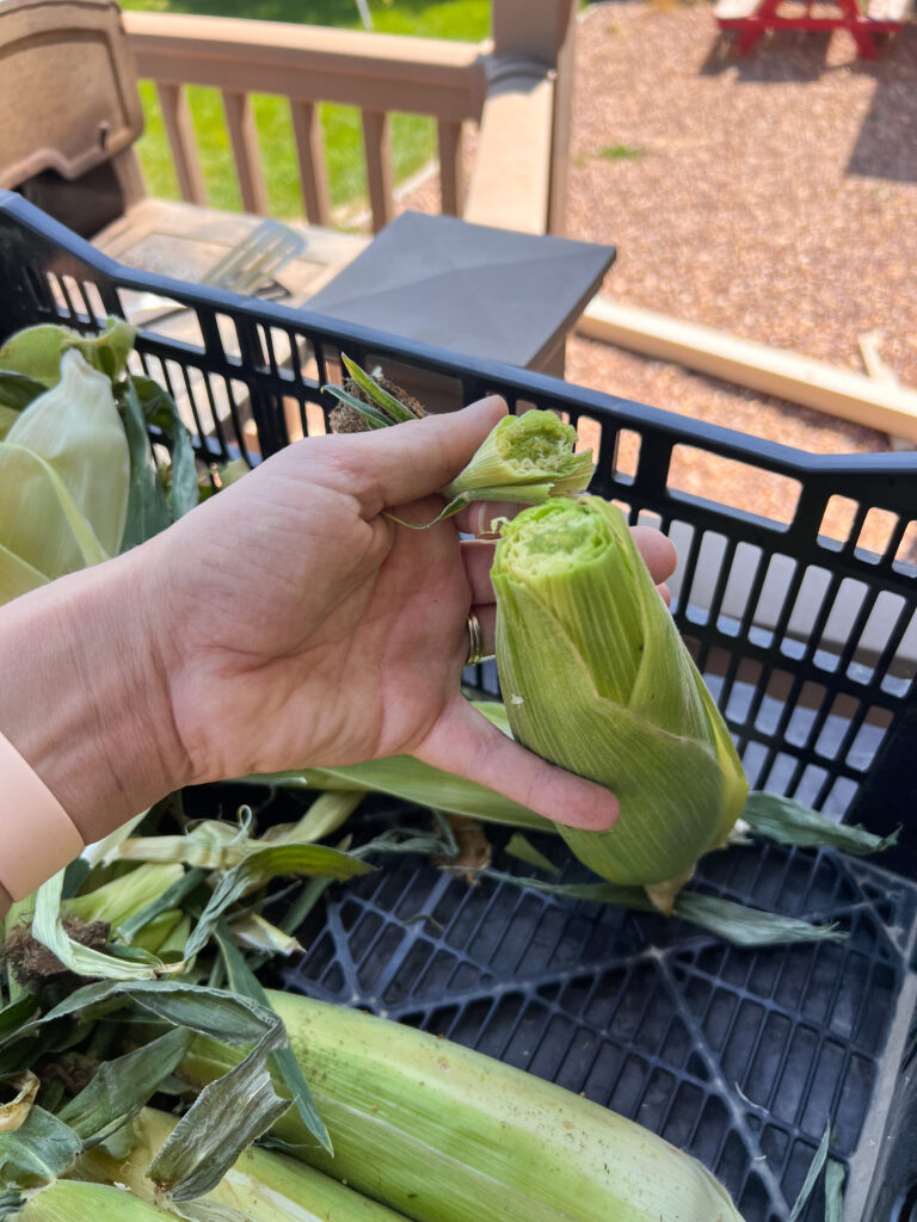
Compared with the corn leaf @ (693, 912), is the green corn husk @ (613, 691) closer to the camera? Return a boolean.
True

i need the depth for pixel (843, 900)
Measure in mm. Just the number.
559

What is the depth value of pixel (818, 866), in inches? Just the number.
22.4

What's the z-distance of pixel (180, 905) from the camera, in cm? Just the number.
55.2

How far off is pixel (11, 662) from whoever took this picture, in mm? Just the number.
463

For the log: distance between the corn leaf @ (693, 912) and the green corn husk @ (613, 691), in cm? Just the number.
15.0

